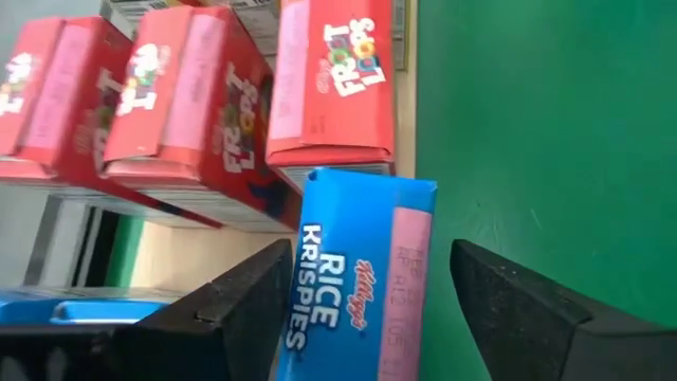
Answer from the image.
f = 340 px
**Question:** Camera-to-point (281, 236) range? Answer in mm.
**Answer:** 227 mm

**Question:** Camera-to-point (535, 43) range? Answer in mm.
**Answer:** 284 mm

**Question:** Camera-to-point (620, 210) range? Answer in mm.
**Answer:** 238 mm

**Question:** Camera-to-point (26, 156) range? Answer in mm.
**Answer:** 125 mm

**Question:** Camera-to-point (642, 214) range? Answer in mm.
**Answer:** 235 mm

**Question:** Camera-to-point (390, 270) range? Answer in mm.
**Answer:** 90 mm

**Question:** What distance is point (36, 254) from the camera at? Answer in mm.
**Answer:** 302 mm

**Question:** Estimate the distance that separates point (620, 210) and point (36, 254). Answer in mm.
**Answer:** 474 mm

